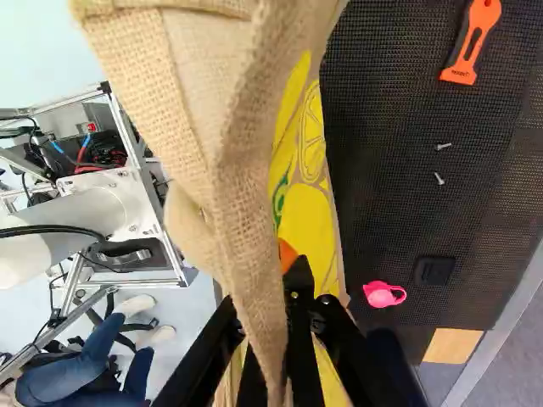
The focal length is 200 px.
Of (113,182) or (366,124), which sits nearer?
(366,124)

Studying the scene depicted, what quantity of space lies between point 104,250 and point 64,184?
0.23 meters

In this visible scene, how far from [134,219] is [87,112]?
1.045 ft

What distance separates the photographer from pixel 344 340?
0.10 m

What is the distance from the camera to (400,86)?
0.978 feet

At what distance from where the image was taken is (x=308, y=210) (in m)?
0.25

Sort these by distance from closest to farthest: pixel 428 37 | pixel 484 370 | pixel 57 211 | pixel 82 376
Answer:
pixel 428 37 → pixel 57 211 → pixel 484 370 → pixel 82 376

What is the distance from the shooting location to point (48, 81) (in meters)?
1.00

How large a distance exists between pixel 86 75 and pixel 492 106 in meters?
1.52

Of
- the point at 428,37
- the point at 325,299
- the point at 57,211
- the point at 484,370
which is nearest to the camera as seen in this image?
the point at 325,299

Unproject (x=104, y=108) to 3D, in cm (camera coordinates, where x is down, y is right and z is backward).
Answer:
(-28.2, -47.2, -54.2)

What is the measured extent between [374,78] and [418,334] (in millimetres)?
558

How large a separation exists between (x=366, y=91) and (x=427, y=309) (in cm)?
47.2

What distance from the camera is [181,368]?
0.09m

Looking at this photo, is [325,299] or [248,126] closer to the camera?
[248,126]

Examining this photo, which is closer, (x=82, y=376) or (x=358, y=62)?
(x=358, y=62)

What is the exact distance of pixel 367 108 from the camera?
0.32 metres

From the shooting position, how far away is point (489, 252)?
0.38 metres

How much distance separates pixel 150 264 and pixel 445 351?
85.9 centimetres

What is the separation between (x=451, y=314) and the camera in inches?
17.38

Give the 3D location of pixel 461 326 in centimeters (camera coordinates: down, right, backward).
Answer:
(26.2, 41.6, -45.0)

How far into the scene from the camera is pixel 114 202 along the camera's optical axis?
488 millimetres

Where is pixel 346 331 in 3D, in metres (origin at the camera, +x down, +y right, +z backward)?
(0.061, 0.035, -0.104)
